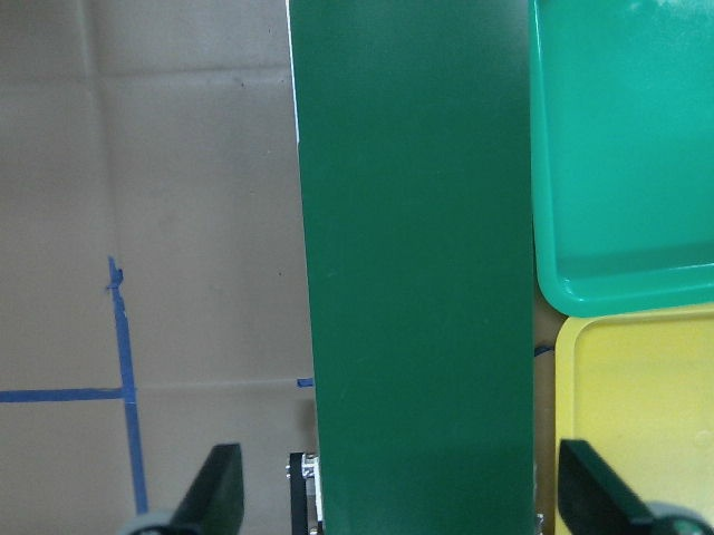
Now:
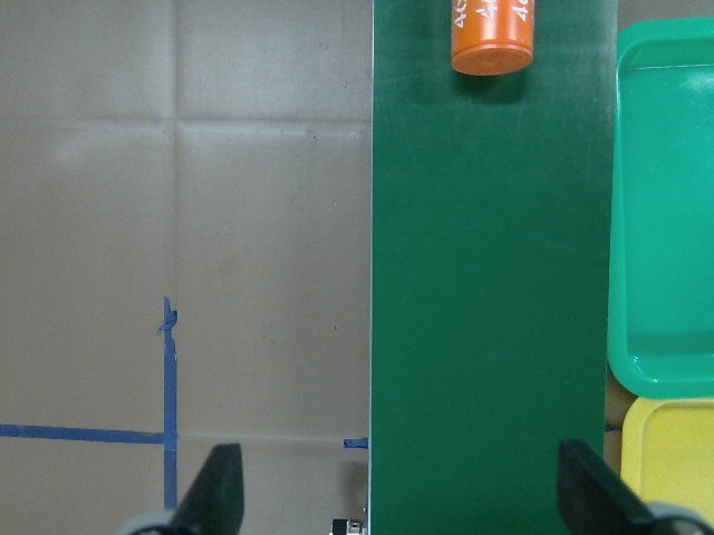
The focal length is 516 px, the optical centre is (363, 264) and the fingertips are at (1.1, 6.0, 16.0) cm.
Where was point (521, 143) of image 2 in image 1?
[438, 77]
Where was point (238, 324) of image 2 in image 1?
[184, 278]
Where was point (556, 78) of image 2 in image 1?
[467, 7]
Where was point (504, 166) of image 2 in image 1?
[423, 102]
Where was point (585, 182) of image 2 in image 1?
[501, 113]
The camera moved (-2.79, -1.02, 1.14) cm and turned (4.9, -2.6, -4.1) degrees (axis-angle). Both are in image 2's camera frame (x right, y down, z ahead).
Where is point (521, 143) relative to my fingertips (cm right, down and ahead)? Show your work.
Same point in image 1: (438, 77)
Lens distortion: small
Without the rotation = (438, 77) rotated by (-4.9, 2.6, 4.1) degrees = (471, 131)
Disparity in x = 471 - 521 = -50 px
Pixels from centre = 471 - 363 = 108 px
Depth = (focal length * move right - pixels from centre * move ahead) / disparity = (516 * (-2.79) - 108 * 1.14) / (-50) = (-1439.64 - 123.12) / (-50) = -1562.76 / (-50) = 31.3 cm
Right of the camera = (x - centre x) * depth / focal length = (521 - 363) * 31.3 / 516 = 9.6 cm
Down from the camera = (y - centre y) * depth / focal length = (143 - 264) * 31.3 / 516 = -7.3 cm
Offset = (right, down, depth) - fingertips = (9.6, -7.3, 31.3) - (1.1, 6.0, 16.0) = (8.5, -13.3, 15.3) cm
If I closed now, would that point be between the fingertips? no
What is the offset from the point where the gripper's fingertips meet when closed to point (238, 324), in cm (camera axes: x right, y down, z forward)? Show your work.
Same point in image 1: (184, 278)
Lens distortion: small
Without the rotation = (184, 278) rotated by (-4.9, 2.6, 4.1) degrees = (207, 310)
Disparity in x = 207 - 238 = -31 px
Pixels from centre = 207 - 363 = -156 px
Depth = (focal length * move right - pixels from centre * move ahead) / disparity = (516 * (-2.79) - (-156) * 1.14) / (-31) = (-1439.64 - (-177.84)) / (-31) = -1261.8 / (-31) = 40.7 cm
Right of the camera = (x - centre x) * depth / focal length = (238 - 363) * 40.7 / 516 = -9.9 cm
Down from the camera = (y - centre y) * depth / focal length = (324 - 264) * 40.7 / 516 = 4.7 cm
Offset = (right, down, depth) - fingertips = (-9.9, 4.7, 40.7) - (1.1, 6.0, 16.0) = (-11.0, -1.3, 24.7) cm
If I closed now, would that point be between the fingertips? no
